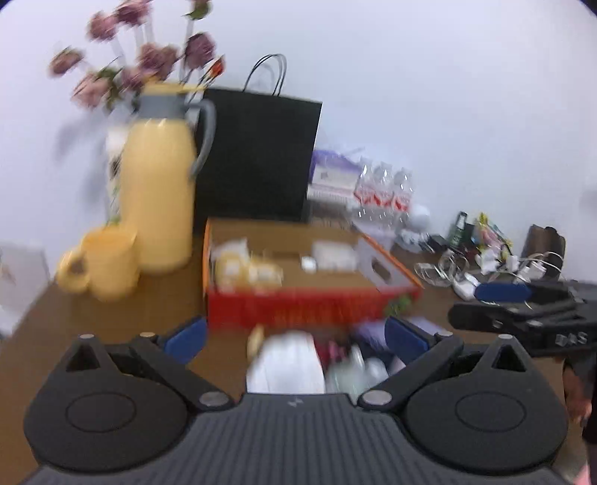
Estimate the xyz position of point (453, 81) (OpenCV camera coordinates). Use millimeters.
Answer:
(456, -491, 614)

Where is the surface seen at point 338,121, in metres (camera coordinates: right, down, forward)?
(0.101, -0.317, 0.636)

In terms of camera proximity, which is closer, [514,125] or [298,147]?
[298,147]

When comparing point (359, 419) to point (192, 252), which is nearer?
point (359, 419)

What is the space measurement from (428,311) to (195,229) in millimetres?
509

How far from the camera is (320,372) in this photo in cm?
26.8

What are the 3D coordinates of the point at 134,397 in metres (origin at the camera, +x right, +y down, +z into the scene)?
(-0.039, 0.036, 0.052)

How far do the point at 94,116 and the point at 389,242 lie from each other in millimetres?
827

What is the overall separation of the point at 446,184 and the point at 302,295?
66.6cm

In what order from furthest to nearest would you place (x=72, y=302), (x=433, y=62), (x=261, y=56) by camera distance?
1. (x=433, y=62)
2. (x=261, y=56)
3. (x=72, y=302)

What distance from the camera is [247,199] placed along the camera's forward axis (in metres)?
0.578

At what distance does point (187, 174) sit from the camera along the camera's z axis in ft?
1.336

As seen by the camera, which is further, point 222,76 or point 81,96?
point 222,76

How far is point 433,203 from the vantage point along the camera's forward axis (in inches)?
30.70

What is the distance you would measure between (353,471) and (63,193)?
34.77 inches

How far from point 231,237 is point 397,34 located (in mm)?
670

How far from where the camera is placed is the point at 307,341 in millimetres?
297

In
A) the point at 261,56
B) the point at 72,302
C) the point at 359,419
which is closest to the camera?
the point at 359,419

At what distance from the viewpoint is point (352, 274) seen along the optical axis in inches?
21.89

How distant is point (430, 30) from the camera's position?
536mm

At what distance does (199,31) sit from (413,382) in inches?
28.78

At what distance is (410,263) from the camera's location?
67.1 centimetres

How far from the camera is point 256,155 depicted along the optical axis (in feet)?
1.784
